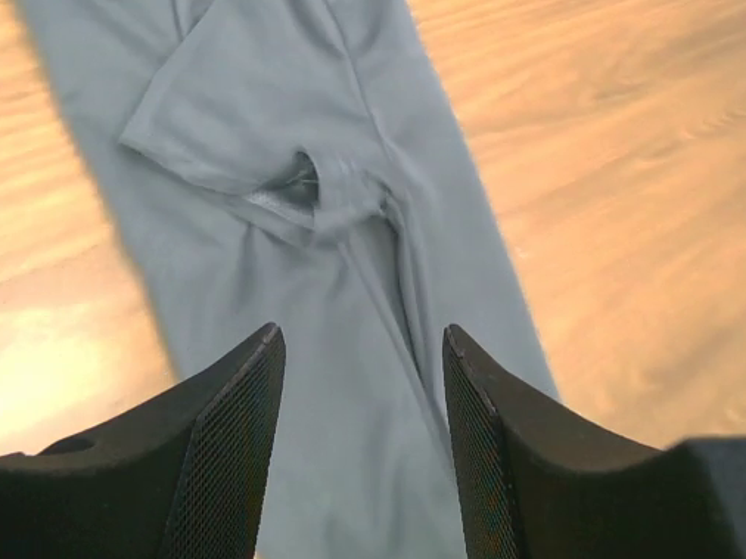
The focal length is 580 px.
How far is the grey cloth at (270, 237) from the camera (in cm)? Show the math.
Real size ≈ 21.2 cm
Edges: (149, 293), (466, 149)
Size in pixels = √((466 - 149)² + (293 - 149)²) = 348 px
Distance from the camera = focal length · real size / size in pixels = 580 · 21.2 / 348 = 35.3 cm
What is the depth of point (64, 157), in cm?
29.1
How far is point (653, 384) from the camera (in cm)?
41.7
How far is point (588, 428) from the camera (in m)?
0.081
